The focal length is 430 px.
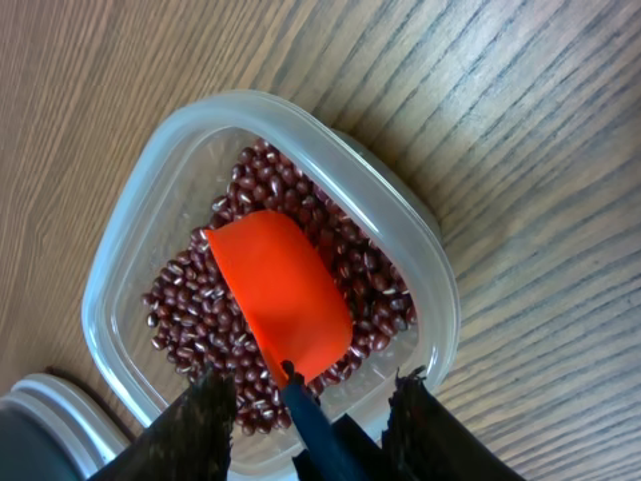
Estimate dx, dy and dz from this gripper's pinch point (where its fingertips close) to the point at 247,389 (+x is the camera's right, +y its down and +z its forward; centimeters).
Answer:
(-3.3, 3.4, 10.5)

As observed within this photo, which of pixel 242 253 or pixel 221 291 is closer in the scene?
pixel 242 253

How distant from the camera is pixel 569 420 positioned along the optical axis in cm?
18.3

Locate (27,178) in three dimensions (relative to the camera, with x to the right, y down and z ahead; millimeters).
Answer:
(-210, -45, 306)

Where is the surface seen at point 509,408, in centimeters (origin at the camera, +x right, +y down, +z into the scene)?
(8.4, 7.5, 19.3)

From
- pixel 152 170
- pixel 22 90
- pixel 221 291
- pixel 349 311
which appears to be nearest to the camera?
pixel 152 170

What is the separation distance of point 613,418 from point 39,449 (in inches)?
14.60

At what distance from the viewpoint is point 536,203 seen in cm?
16.1

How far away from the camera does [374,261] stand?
157 millimetres

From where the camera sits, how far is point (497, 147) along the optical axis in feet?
0.53

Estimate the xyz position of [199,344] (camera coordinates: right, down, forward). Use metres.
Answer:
(-0.057, 0.048, 0.202)

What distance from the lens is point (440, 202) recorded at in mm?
177

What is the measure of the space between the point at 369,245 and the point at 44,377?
352 mm

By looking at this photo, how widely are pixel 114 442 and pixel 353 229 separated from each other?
0.31 m

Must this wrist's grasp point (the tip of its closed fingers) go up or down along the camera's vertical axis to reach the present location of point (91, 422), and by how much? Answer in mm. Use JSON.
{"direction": "down", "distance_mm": 113}

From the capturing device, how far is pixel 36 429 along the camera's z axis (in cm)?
33.3

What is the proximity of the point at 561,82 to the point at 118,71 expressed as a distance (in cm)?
21.4

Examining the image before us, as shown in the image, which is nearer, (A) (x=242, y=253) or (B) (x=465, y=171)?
(A) (x=242, y=253)

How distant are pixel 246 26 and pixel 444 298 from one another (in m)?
0.15

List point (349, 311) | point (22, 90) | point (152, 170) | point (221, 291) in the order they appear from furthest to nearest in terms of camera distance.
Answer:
point (22, 90), point (221, 291), point (349, 311), point (152, 170)

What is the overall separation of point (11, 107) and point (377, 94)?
25.9 cm

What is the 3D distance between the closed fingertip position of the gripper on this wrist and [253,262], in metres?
0.06

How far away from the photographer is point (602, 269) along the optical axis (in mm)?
158

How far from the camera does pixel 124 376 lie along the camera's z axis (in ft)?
0.64

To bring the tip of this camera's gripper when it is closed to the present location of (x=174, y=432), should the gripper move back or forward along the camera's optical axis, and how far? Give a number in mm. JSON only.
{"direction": "back", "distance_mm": 29}

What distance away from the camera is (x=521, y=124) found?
0.506 ft

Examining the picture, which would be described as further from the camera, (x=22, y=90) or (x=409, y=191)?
(x=22, y=90)
